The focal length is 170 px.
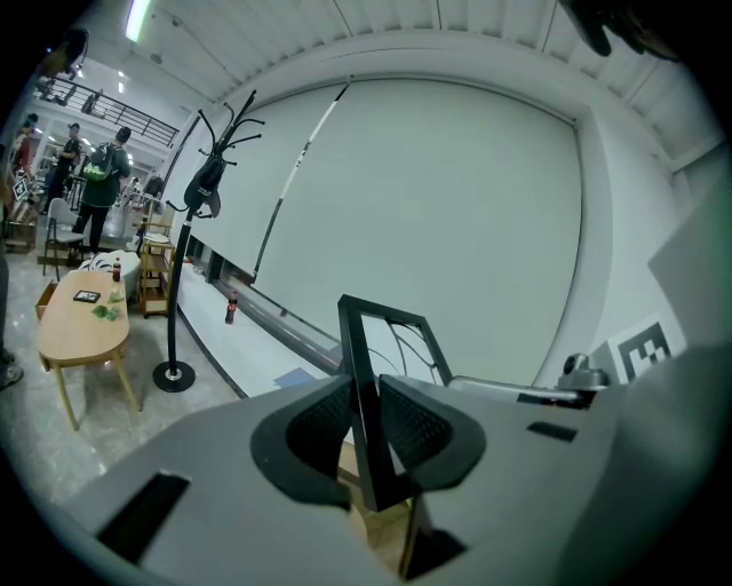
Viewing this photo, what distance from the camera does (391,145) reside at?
79.3 centimetres

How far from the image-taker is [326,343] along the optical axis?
123.6cm

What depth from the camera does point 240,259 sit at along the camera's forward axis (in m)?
1.144

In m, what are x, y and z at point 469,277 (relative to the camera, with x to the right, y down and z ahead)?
(0.453, -0.065, 0.685)

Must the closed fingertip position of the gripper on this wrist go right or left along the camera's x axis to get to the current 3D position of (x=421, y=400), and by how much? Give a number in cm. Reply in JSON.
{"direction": "right", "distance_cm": 1.9}

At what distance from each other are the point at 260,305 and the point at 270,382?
864 mm

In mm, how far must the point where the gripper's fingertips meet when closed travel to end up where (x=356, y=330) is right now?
37

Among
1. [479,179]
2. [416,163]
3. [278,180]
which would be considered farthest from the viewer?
[278,180]

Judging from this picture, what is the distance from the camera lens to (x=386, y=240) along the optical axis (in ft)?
2.626

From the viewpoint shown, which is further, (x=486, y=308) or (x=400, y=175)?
(x=400, y=175)

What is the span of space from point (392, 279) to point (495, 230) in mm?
529

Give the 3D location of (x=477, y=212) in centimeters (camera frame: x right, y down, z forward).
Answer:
(51.3, -36.7, 67.0)

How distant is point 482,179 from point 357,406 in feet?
3.320

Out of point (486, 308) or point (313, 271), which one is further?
point (313, 271)

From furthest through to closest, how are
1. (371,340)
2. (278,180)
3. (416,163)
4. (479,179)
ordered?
(278,180) > (416,163) > (479,179) > (371,340)

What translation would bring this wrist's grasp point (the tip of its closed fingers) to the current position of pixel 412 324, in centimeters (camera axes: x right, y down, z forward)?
(3.7, -2.2, 5.3)

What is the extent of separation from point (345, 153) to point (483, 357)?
1320mm

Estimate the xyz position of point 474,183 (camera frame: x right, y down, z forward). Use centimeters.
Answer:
(52.1, -52.2, 66.9)

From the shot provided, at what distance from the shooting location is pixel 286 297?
98.1 cm

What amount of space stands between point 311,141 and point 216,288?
1579mm

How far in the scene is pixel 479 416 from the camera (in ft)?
0.178

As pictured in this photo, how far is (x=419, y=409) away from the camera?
0.228 ft

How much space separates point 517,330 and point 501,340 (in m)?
0.089

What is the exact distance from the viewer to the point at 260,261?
1069 millimetres

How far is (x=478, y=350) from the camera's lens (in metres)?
0.666

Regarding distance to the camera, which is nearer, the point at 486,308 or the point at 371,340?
the point at 371,340

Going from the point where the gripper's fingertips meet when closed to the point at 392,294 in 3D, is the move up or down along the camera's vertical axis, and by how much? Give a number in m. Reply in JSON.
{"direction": "up", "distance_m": 0.043}
